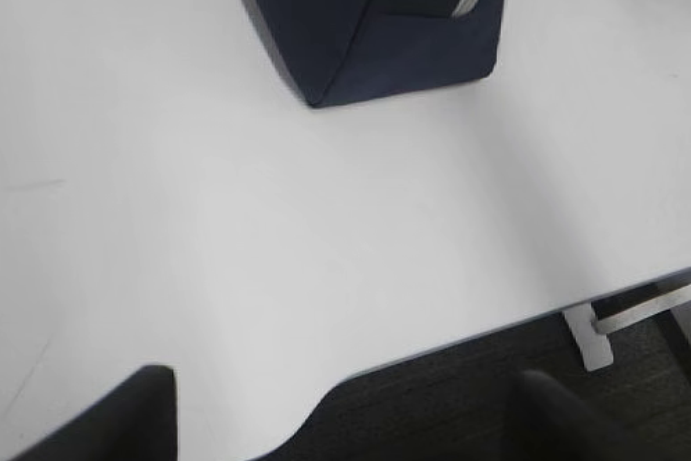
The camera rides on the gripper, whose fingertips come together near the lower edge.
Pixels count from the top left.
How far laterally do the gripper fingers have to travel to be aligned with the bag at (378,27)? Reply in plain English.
1.9 cm to the right.
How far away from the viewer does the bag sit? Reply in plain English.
Estimated at 37.0 cm.
